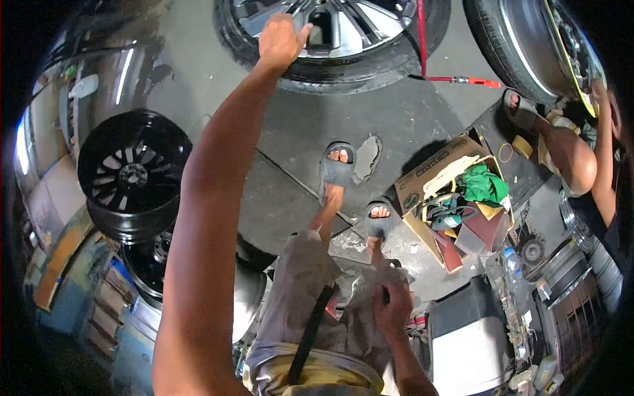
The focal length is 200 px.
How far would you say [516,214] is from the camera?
0.719 metres

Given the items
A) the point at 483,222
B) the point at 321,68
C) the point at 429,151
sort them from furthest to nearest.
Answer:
the point at 429,151 > the point at 483,222 > the point at 321,68

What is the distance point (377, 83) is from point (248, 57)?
0.318 metres

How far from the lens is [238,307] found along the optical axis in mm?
858

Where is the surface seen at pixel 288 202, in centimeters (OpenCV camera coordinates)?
(-14.6, -1.7, 86.2)

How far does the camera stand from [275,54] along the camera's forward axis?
26.2cm

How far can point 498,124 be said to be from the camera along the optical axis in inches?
19.23

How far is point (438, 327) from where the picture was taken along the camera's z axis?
3.422 ft

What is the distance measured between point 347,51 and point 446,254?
725 mm

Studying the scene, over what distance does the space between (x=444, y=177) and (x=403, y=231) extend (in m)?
0.420

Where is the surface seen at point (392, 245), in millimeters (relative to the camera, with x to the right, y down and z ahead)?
(342, 193, 933)

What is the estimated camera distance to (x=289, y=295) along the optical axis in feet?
1.180

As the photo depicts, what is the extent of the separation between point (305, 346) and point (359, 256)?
2.373ft

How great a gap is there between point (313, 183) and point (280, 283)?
18.12 inches

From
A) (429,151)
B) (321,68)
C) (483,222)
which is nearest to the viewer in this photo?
(321,68)

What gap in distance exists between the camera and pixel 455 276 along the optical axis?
3.432 ft

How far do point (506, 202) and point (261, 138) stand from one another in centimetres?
87.9

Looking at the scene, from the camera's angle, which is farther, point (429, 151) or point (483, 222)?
point (429, 151)

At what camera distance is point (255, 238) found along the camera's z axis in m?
1.037

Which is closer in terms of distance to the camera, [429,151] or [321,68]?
[321,68]

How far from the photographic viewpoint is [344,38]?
0.325 metres

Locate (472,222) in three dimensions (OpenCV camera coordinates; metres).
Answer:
(0.497, 0.055, 0.535)
